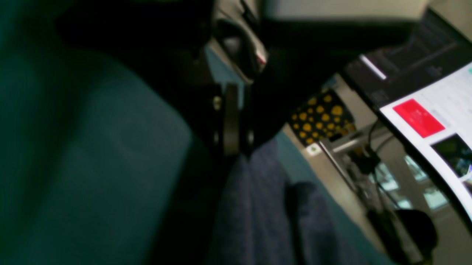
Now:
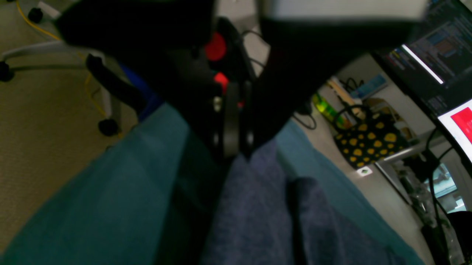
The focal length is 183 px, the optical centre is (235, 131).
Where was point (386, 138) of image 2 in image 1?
[333, 111]
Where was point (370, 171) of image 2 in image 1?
[318, 150]
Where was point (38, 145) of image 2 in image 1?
out of view
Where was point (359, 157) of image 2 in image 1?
[308, 133]
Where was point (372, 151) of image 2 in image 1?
[320, 125]
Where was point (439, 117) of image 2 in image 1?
[381, 109]
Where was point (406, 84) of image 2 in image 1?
[352, 80]
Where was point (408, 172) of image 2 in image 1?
[353, 165]
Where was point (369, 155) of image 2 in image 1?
[317, 130]
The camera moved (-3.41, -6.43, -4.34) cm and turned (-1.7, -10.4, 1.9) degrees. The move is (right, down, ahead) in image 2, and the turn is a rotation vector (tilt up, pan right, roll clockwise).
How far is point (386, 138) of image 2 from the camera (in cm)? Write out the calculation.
In image 1: (333, 111)
Lens distortion: too large to triangulate
Depth: about 35.1 cm
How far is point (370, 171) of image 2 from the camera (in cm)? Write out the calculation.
In image 1: (318, 150)
Lens distortion: too large to triangulate
Depth: about 41.3 cm
